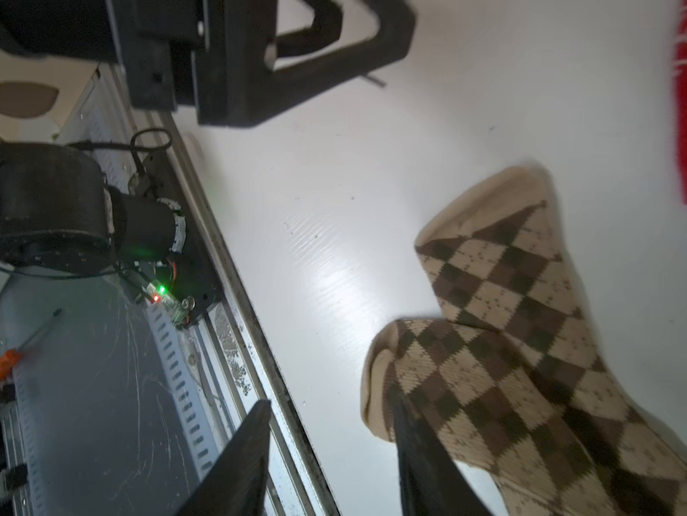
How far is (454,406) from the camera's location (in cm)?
18.2

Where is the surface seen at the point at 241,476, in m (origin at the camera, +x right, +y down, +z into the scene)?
(-0.024, 0.048, 0.066)

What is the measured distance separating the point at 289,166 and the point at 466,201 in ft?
0.496

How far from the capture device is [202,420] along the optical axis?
28.8 centimetres

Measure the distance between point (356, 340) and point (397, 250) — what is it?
0.240 feet

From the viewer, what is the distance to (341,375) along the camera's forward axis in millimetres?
233

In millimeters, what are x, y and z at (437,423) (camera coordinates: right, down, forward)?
(56, 93, 180)

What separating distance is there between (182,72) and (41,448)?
619mm

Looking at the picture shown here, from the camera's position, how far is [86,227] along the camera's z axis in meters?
0.201

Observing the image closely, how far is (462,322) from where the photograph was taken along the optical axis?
0.657 ft

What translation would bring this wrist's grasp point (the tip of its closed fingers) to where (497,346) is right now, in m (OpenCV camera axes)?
(0.102, 0.002, 0.094)

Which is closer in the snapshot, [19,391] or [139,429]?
[139,429]

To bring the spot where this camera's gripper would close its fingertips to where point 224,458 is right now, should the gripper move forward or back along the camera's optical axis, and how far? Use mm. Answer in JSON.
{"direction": "back", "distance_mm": 27}

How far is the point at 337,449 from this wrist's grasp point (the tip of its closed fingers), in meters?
0.166

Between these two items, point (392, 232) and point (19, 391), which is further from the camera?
point (19, 391)

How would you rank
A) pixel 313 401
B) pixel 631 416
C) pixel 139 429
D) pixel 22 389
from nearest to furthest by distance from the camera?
1. pixel 631 416
2. pixel 313 401
3. pixel 139 429
4. pixel 22 389

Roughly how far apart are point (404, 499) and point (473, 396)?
0.364 feet

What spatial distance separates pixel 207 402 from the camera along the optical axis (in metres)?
0.286

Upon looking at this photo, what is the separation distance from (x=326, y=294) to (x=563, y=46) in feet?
0.709

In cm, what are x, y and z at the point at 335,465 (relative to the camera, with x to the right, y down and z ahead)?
(-0.7, 15.5, 23.3)

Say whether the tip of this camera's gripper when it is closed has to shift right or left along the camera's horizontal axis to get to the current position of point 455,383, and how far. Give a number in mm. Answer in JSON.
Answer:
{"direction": "right", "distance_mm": 76}

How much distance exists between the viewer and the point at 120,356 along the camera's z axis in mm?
347

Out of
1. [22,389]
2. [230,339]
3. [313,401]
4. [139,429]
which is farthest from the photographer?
[22,389]

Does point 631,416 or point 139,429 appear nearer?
point 631,416

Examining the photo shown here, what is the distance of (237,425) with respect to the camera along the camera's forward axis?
0.895ft

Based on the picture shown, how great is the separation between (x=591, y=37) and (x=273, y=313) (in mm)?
279

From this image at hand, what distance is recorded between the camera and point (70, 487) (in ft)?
1.222
